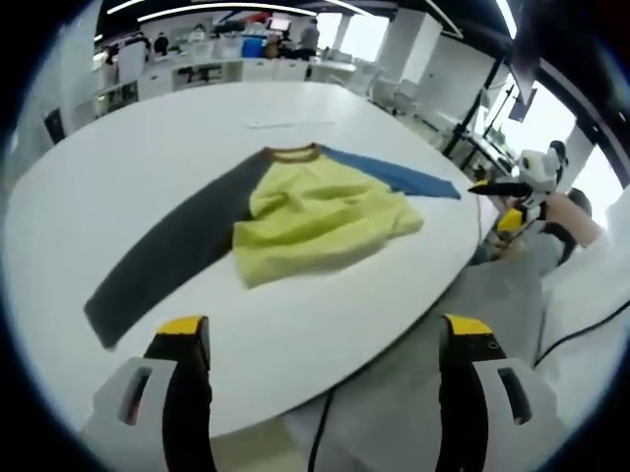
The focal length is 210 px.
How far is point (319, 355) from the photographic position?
8.23 inches

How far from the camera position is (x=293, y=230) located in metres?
0.286

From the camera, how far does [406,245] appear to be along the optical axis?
0.354 meters

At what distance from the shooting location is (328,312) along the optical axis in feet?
0.810

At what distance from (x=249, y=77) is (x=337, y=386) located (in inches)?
99.88

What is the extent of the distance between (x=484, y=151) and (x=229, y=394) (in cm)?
106.8

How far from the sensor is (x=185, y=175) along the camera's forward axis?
12.90 inches

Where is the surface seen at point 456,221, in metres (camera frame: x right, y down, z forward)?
(0.336, -0.023, 0.454)

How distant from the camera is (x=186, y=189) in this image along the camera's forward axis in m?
0.308

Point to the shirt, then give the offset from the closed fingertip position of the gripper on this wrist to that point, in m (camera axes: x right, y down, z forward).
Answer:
(315,217), offset (-0.010, -0.069, 0.183)

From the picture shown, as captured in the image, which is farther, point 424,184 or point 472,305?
point 424,184

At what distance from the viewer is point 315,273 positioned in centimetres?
27.7

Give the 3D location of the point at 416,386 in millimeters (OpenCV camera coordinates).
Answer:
(128, 215, 206)

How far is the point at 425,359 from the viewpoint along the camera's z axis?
241 mm

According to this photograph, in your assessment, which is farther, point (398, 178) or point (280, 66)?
point (280, 66)

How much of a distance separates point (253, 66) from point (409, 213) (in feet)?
7.621

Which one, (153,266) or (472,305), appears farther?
(472,305)

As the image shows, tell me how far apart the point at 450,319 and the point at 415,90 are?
4296 mm

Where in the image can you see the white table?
(118, 188)
